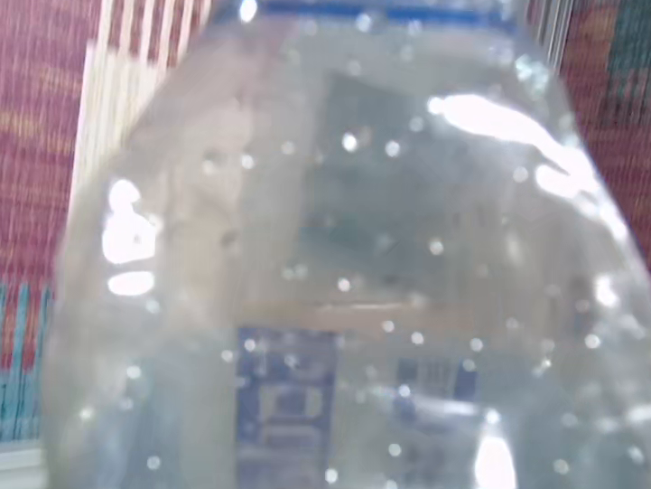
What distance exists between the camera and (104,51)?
44.2cm

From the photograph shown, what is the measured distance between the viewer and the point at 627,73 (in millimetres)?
730

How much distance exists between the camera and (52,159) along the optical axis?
42.7 centimetres

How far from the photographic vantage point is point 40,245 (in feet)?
1.401
